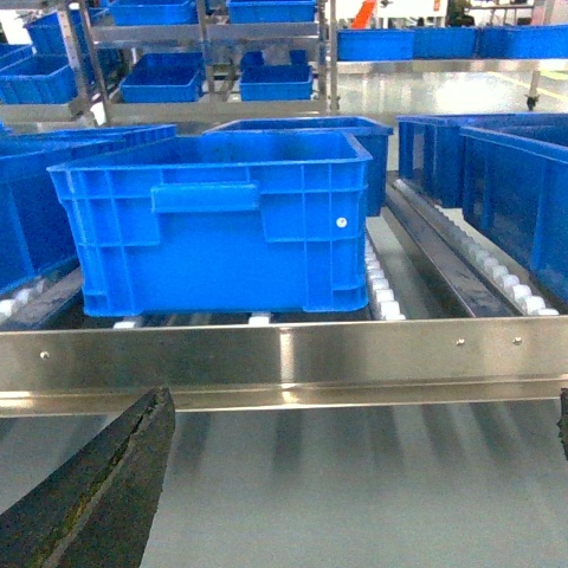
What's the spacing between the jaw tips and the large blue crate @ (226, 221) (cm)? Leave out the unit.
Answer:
39.2
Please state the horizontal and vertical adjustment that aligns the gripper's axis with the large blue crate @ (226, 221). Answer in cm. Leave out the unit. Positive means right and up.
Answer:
-10.5, -10.2
